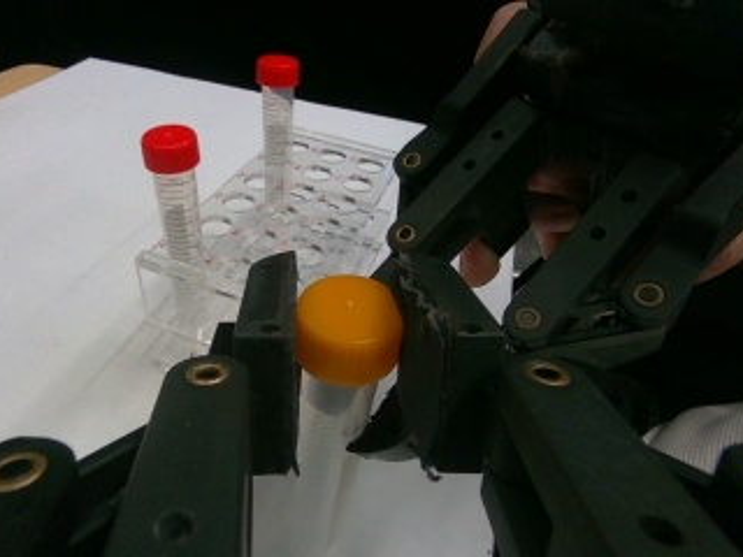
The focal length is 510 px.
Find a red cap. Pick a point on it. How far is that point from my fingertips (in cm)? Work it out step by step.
Where the fingertips would meet: pixel (342, 312), depth ≈ 11.4 cm
Red cap: pixel (170, 152), depth ≈ 18.2 cm
Ahead = object depth − fingertip depth = 18.2 − 11.4 = 6.8 cm
Right of the fingertips ≈ -5.6 cm
Down from the fingertips ≈ -5.4 cm
Total distance = √(ahead² + right² + down²) = √(6.8² + (-5.6)² + (-5.4)²) = 10.3 cm
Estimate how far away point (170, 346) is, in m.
0.27
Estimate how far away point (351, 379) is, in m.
0.08
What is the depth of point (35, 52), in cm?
130.5
